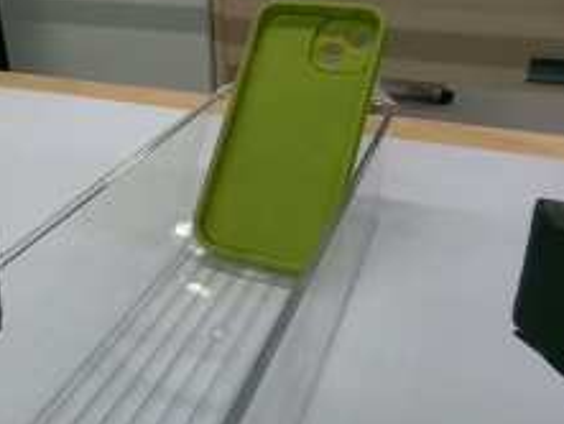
Less than 10 centimetres between the lens and the tray seen at (177, 376)? No.
Less than 10 centimetres between the lens and the case seen at (292, 134)? No.
Less than 200 centimetres between the lens and the surface at (526, 37)? Yes.
Less than 20 centimetres between the lens and the surface at (123, 126)? No.
Less than 10 centimetres between the lens and the surface at (452, 343)? No.
Less than 110 centimetres between the lens and the surface at (200, 77)? No.
